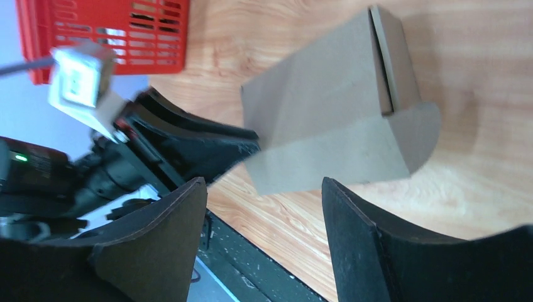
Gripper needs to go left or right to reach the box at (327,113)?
Right

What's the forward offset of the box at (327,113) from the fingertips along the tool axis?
0.088 metres

